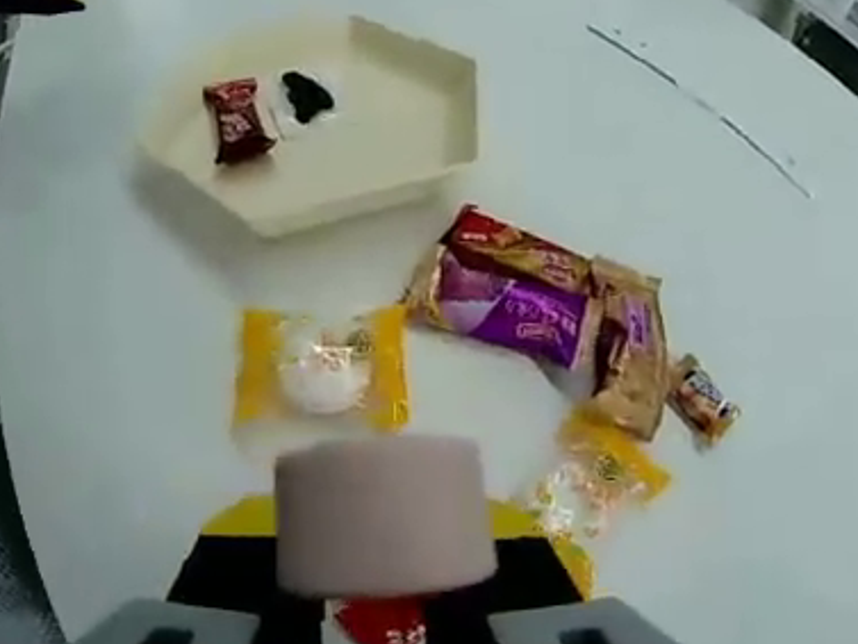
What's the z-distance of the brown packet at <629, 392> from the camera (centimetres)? 17.9 centimetres
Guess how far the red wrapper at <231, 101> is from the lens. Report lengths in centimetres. 28.6 centimetres
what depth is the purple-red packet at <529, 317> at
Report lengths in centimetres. 20.0 centimetres
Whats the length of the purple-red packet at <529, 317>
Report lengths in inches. 3.3 inches
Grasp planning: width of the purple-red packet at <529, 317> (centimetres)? 3.1 centimetres
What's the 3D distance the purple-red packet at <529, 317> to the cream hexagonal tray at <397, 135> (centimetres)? 14.6 centimetres
